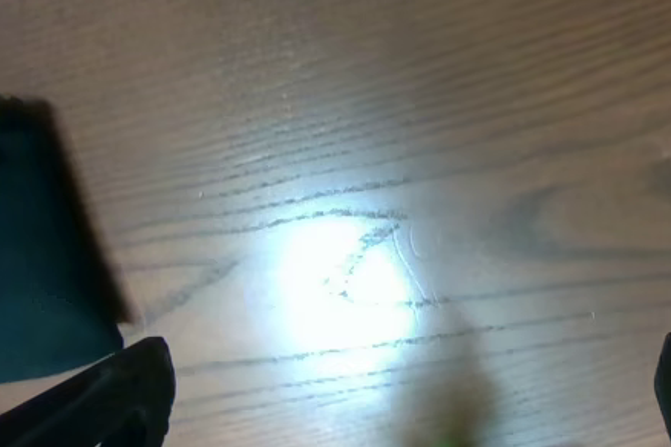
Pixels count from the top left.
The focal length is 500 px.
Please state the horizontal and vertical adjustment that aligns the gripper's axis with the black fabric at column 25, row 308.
left: 196 millimeters and down: 86 millimeters
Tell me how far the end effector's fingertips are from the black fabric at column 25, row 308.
~250 millimeters
